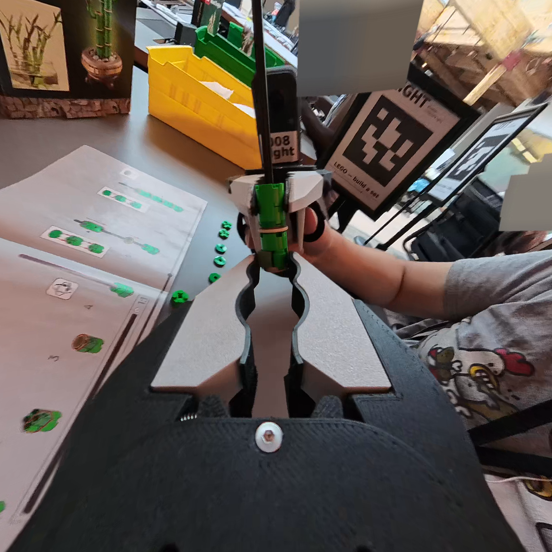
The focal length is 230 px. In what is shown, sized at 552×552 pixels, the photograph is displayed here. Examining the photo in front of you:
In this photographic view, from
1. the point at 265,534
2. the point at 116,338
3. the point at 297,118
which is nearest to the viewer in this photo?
the point at 265,534

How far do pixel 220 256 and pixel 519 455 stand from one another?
0.391 meters

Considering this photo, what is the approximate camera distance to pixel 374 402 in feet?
0.198

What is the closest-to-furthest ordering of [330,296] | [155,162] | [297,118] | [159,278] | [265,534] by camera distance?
[265,534]
[330,296]
[297,118]
[159,278]
[155,162]

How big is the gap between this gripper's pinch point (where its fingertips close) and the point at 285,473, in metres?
0.120

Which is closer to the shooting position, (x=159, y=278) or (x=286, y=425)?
(x=286, y=425)

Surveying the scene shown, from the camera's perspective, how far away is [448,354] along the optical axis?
32.0cm

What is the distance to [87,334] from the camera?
186mm

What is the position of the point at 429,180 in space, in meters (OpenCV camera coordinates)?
(2.312, -1.427, 3.477)

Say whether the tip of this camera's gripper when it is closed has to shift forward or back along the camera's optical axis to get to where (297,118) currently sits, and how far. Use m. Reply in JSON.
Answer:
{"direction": "forward", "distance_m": 0.076}

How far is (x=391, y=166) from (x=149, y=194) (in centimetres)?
58.9

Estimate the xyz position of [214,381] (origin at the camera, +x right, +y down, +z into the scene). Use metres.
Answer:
(-0.017, 0.030, 0.066)

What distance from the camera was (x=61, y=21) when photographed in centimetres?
27.2

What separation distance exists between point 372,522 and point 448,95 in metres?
0.718

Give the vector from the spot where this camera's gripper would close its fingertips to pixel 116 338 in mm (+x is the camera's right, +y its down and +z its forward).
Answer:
(-133, 67, 42)

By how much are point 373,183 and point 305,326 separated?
0.687 metres

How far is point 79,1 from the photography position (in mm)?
276

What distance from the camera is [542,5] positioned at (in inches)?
164.92

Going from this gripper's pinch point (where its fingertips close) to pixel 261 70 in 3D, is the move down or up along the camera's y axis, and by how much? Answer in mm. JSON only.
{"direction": "up", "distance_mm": 80}

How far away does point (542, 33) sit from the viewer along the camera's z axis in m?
4.195

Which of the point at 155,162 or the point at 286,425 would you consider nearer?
the point at 286,425

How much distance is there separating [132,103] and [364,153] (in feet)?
1.802

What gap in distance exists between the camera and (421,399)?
6.0 centimetres

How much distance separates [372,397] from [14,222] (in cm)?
31.5

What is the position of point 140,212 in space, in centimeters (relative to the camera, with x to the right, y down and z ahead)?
(-17.5, -8.2, 29.9)

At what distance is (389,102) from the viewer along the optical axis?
54.6 cm

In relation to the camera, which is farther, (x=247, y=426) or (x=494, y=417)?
(x=494, y=417)
